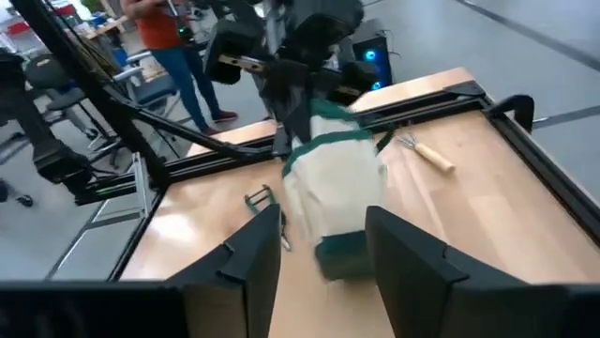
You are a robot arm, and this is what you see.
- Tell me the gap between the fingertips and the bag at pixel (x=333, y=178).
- approx. 6.4 inches
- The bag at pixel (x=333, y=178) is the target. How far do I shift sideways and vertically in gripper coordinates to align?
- 0.8 inches right, then 1.9 inches down
